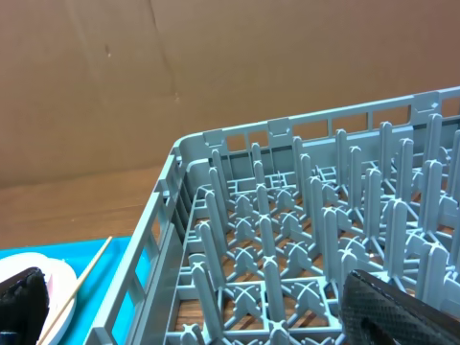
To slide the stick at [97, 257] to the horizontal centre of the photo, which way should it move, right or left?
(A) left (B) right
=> (B)
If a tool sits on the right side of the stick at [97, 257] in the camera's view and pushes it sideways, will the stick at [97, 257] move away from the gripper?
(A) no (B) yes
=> (B)
